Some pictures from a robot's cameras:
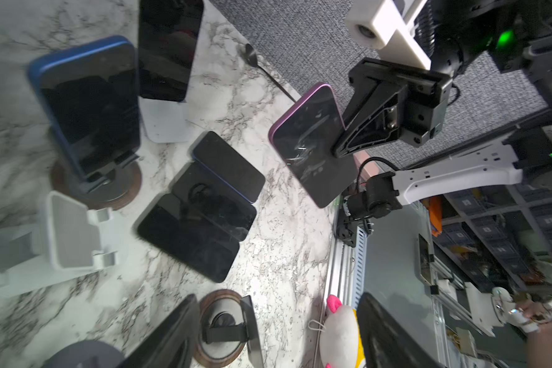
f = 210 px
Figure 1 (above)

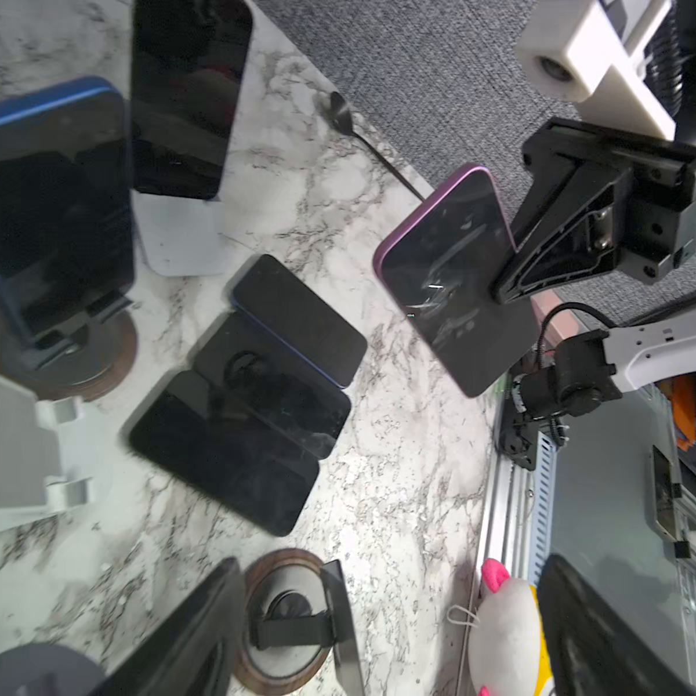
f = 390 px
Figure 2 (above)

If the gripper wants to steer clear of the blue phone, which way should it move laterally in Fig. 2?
right
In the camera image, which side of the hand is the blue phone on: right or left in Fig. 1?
left
